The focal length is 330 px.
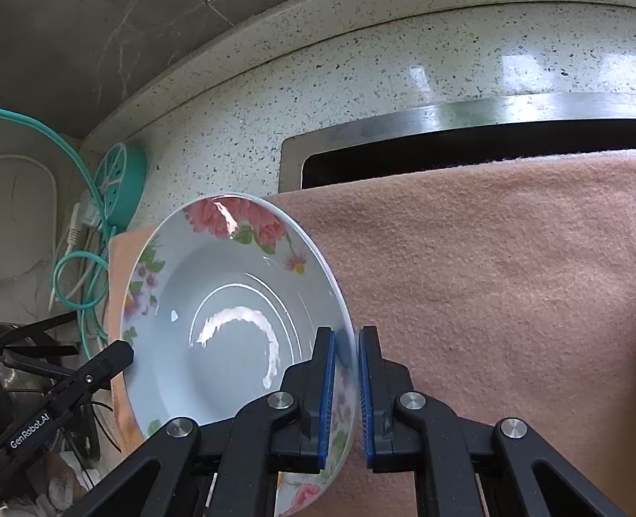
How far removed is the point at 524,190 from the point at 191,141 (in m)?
0.302

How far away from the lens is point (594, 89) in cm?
13.0

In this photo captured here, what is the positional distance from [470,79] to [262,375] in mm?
222

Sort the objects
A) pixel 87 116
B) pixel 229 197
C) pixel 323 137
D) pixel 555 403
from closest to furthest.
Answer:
pixel 555 403, pixel 229 197, pixel 323 137, pixel 87 116

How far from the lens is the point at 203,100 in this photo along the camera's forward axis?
309mm

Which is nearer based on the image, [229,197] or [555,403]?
[555,403]

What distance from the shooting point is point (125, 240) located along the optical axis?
0.269 m

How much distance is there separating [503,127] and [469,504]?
188 mm

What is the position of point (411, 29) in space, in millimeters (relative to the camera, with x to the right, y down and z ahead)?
(69, -177, 200)

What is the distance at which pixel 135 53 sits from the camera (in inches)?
9.82

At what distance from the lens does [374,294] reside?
0.151 metres

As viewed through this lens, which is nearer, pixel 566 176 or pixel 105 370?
pixel 566 176

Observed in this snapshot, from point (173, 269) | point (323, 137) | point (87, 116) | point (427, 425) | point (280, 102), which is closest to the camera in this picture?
point (427, 425)

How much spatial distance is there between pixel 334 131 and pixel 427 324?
0.482ft

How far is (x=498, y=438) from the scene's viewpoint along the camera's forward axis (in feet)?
0.194

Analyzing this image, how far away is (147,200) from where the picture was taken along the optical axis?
1.085 feet

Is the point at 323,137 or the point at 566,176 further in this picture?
the point at 323,137

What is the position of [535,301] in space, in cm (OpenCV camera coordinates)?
(9.0, 1.9, 11.4)

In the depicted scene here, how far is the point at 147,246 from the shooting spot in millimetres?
194

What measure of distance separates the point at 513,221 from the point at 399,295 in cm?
6.2

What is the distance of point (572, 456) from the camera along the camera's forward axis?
0.295ft

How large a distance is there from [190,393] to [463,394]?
166 mm

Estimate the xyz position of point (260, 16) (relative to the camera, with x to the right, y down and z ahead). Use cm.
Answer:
(-5.3, -20.0, 21.6)
